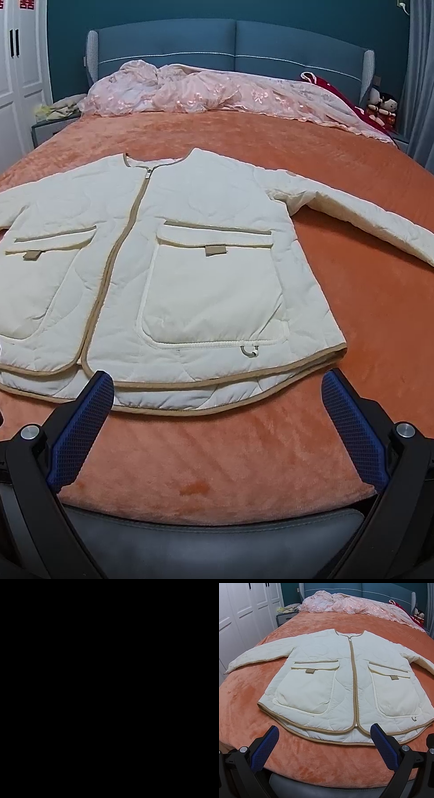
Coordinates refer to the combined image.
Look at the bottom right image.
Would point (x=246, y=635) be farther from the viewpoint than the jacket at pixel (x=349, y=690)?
Yep.

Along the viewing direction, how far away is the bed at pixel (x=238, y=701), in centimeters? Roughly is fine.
The camera is 30 cm from the bed at pixel (x=238, y=701).

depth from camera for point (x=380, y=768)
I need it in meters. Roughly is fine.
Estimated at 0.18 m.

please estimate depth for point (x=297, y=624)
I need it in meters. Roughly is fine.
Roughly 0.80 m.

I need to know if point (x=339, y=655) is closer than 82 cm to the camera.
Yep.

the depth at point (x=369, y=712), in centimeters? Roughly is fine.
It's 25 cm away.

